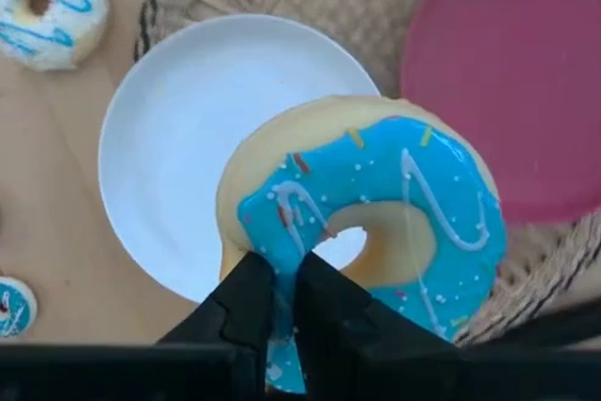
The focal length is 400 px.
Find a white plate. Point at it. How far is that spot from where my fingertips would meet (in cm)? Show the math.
Where the fingertips would meet: at (283, 272), depth ≈ 10.9 cm
White plate: at (245, 65), depth ≈ 25.8 cm
Ahead = object depth - fingertip depth = 25.8 - 10.9 = 14.9 cm
Right of the fingertips ≈ -1.0 cm
Down from the fingertips ≈ -10.9 cm
Straight-line distance = √(ahead² + right² + down²) = √(14.9² + (-1.0)² + (-10.9)²) = 18.5 cm
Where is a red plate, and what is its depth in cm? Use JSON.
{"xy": [520, 60], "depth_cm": 26.3}
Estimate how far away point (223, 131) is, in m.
0.27
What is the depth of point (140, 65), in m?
0.24
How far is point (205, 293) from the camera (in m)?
0.28
